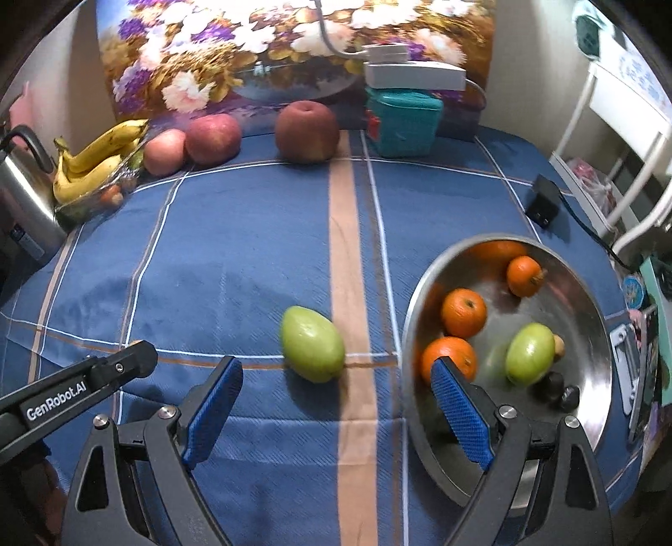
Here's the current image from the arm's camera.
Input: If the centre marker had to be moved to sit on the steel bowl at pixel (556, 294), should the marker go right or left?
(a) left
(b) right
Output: b
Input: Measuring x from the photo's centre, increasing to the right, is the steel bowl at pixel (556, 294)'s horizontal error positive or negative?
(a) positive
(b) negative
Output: a
